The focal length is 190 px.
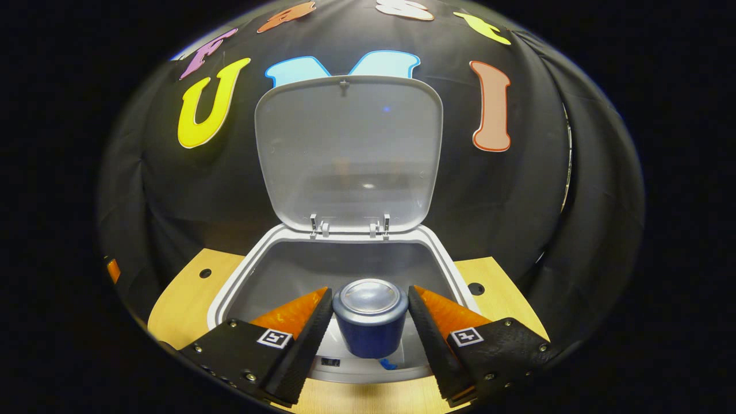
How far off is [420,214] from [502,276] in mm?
461

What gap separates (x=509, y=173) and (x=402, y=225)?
40.9 cm

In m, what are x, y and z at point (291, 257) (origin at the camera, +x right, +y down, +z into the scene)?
(-0.108, 0.072, 0.235)

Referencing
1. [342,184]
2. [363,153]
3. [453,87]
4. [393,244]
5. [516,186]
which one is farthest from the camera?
[516,186]

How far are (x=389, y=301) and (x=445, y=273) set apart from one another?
2.46 inches

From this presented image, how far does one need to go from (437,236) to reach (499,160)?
28.8 cm

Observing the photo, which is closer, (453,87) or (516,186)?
(453,87)

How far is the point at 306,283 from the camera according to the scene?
27.4 centimetres

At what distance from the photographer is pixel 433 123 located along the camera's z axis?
14.9cm

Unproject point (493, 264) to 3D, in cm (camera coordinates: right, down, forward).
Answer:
(41.3, 19.5, 48.1)

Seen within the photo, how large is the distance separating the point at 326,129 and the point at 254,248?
0.16 m

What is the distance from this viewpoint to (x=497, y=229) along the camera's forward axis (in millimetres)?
470

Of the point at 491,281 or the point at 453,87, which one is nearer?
the point at 453,87

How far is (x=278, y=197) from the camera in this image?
203mm

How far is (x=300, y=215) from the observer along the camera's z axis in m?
0.22

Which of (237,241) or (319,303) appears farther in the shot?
(237,241)

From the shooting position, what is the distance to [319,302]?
116mm

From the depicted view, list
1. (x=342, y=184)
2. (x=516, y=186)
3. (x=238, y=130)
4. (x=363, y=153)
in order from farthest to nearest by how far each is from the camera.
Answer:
(x=516, y=186)
(x=238, y=130)
(x=342, y=184)
(x=363, y=153)

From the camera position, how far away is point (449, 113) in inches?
12.23

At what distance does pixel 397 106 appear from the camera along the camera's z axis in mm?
142

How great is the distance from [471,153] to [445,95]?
6.49 inches

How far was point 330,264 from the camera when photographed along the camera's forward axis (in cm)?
25.2

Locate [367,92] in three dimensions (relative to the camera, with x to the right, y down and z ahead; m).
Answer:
(-0.001, -0.124, 0.135)
